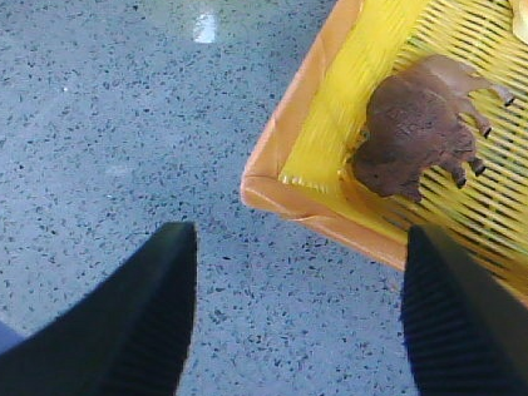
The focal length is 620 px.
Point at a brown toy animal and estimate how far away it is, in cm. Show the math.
Position in the image: (419, 132)
Opposite edges: (367, 105), (474, 151)
Apparent span = √((474 - 367)² + (151 - 105)²) = 116 px
True span ≈ 5.5 cm
Distance = focal length × true span / apparent span = 620 × 5.5 / 116 = 29.4 cm
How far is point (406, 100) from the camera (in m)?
0.29
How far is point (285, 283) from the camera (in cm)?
29.6
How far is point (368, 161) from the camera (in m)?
0.29
